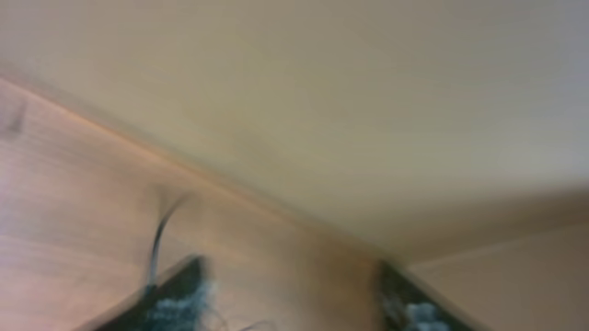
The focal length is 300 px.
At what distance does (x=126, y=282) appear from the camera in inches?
19.67

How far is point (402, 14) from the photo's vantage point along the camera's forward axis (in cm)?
40.9

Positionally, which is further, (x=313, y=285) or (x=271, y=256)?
(x=313, y=285)

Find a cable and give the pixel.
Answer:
[160, 227]

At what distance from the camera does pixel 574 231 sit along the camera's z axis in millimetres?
749

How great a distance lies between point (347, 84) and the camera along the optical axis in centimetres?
49.8

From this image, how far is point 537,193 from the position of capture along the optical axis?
698 mm

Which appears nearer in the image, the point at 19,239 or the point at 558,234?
the point at 19,239

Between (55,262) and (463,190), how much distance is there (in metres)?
0.81

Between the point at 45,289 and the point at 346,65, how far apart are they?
1.838 ft

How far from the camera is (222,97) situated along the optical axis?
0.53 meters

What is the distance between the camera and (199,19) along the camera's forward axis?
1.405ft

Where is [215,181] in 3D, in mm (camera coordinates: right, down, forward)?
(-189, 37, 716)

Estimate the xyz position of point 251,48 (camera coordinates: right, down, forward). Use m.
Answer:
(-0.066, -0.182, 0.458)

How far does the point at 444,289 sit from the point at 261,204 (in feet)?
2.08

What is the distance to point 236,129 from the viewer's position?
23.21 inches

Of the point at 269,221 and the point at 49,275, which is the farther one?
the point at 269,221

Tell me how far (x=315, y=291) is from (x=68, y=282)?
20.95 inches
